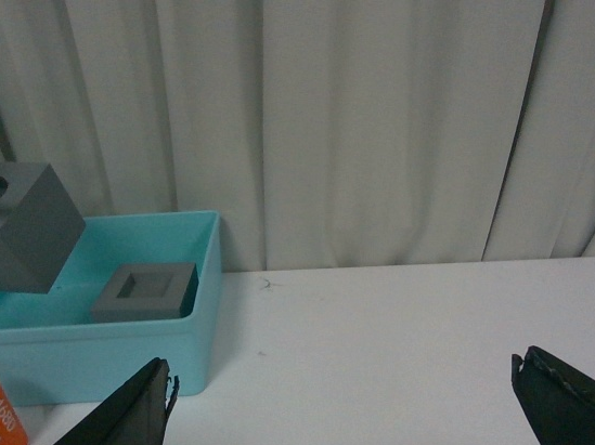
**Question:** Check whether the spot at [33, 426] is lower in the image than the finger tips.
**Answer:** Yes.

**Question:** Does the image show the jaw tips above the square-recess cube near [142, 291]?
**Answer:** No.

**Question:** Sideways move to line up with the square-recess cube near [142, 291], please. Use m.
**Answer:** For the square-recess cube near [142, 291]: 0.169 m to the left.

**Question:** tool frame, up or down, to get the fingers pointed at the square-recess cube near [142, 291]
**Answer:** In the end effector's frame, the vertical direction toward the square-recess cube near [142, 291] is down.

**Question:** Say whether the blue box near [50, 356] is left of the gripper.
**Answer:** Yes.

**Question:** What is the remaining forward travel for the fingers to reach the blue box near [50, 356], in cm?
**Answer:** It's 21.4 cm.

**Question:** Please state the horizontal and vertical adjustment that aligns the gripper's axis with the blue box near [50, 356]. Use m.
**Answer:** Aligning the claw with the blue box near [50, 356] in the end effector's frame takes 0.224 m to the left and 0.193 m down.

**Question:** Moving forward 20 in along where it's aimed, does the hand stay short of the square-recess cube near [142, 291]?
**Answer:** No.

